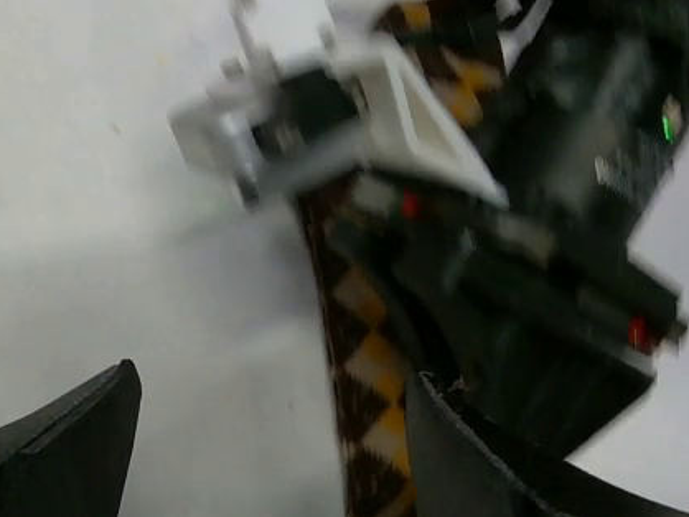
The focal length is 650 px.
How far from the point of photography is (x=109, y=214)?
229 millimetres

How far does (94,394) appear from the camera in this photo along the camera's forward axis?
0.12 m

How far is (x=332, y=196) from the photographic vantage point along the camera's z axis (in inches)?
10.52

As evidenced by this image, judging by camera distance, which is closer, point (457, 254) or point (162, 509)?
point (457, 254)

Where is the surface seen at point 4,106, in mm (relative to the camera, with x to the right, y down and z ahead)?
(-122, -55, 226)

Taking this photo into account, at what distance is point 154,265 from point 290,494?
0.313 ft

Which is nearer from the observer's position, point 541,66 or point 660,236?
point 541,66

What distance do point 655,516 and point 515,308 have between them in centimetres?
10.0

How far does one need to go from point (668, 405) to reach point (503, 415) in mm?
208

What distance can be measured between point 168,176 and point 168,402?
3.50 inches

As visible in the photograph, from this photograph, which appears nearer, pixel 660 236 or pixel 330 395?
pixel 330 395

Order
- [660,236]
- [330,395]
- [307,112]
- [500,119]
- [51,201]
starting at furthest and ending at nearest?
[660,236], [330,395], [51,201], [500,119], [307,112]

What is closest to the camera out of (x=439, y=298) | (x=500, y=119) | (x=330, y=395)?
(x=439, y=298)

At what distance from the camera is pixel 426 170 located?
162mm

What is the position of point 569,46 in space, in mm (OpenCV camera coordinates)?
(62, -58, 187)

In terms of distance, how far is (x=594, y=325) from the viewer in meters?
0.18

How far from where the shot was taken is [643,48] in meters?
0.18

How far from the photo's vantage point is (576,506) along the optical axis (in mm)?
74

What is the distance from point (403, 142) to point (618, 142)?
0.07m

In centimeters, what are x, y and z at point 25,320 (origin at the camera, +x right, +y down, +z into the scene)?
(-10.3, 2.0, 19.9)

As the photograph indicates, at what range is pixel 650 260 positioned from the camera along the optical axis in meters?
0.40

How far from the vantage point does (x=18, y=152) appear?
0.22 metres

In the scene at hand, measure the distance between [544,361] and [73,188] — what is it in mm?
168
